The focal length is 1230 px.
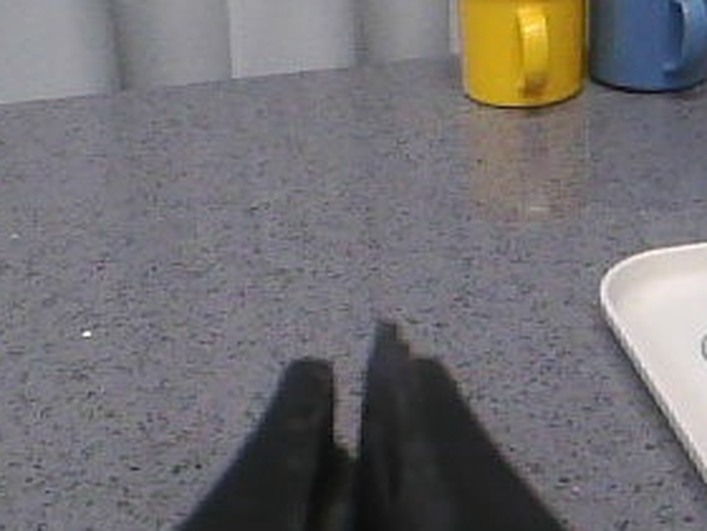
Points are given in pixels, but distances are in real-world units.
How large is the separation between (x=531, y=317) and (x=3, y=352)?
202 mm

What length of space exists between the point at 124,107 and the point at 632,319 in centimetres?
36.4

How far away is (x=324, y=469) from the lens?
0.333 ft

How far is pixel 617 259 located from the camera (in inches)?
20.06

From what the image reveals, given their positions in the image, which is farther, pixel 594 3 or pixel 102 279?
pixel 594 3

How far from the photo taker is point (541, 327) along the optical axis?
1.529ft

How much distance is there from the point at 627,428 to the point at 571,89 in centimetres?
30.5

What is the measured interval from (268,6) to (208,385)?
1.122ft

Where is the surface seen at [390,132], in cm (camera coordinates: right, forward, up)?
(1.9, 65.0, 7.0)

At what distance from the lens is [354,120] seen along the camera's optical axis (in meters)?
0.673

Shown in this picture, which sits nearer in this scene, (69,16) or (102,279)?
(102,279)

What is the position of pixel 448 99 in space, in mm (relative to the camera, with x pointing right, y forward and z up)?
(53, 690, 93)

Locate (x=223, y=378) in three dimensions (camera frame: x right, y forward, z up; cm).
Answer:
(-4.7, 45.3, -4.0)

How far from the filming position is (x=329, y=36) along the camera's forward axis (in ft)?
2.433

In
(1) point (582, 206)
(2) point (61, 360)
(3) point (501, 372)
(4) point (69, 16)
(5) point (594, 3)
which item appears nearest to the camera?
(3) point (501, 372)

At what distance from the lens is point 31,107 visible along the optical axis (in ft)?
2.378

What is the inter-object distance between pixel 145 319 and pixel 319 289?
0.231ft

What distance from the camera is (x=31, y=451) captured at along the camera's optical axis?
1.386ft

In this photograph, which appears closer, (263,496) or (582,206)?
(263,496)

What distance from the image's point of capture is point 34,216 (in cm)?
58.9

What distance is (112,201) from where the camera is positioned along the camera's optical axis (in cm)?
60.0

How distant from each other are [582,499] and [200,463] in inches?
4.79

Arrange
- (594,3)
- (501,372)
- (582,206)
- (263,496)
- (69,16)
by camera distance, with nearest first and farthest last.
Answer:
1. (263,496)
2. (501,372)
3. (582,206)
4. (594,3)
5. (69,16)
